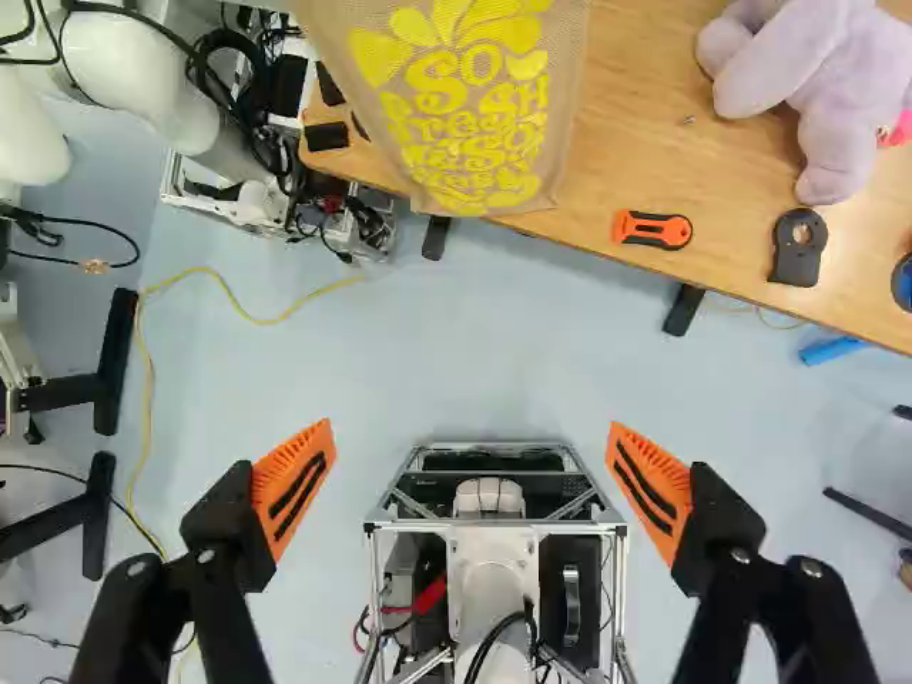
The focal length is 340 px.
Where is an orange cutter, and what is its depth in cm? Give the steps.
Pixel: (666, 231)
Edges: (613, 226), (691, 234)
Size in pixels = sqrt((691 - 613)^2 + (234 - 226)^2) = 78 px
True size: about 10.9 cm
Distance = focal length * true size / size in pixels = 340 * 10.9 / 78 = 47.5 cm
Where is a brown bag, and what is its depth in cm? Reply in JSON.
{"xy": [463, 86], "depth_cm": 28.2}
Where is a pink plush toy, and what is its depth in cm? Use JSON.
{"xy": [831, 57], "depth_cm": 35.9}
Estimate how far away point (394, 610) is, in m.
0.76
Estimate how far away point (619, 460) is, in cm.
16.4
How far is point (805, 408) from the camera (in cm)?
113.9
